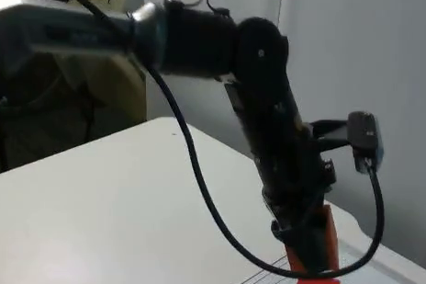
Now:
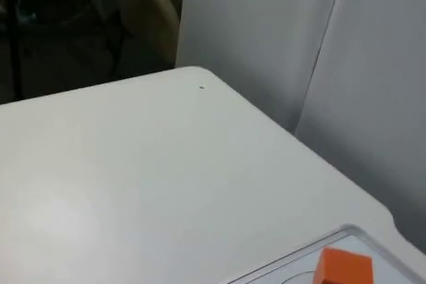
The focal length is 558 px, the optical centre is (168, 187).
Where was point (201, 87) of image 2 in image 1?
[173, 134]
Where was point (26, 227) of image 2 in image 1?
[36, 275]
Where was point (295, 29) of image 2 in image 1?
hidden
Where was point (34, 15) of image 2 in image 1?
[5, 98]
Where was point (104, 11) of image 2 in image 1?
[72, 85]
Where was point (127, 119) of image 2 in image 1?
[111, 171]
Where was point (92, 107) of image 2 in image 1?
[78, 165]
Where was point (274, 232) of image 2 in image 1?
[256, 248]
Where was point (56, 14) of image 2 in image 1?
[26, 94]
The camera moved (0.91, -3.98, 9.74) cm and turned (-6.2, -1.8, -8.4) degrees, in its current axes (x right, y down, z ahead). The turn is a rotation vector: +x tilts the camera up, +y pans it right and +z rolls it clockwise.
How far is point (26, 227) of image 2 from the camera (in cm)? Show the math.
In image 1: (36, 275)
Lens distortion: small
With the camera's turn undone = (36, 275) rotated by (6.2, 1.8, 8.4) degrees = (49, 195)
Disparity in y = 195 - 227 = -32 px
Pixels from centre = 195 - 187 = 8 px
Depth = (focal length × move down - pixels from centre × move ahead) / disparity = (558 × (-3.98) - 8 × 9.74) / (-32) = (-2220.84 - 77.92) / (-32) = -2298.76 / (-32) = 71.8 cm
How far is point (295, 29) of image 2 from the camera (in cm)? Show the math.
In image 1: hidden, so can't triangulate
Depth ≈ 95.5 cm
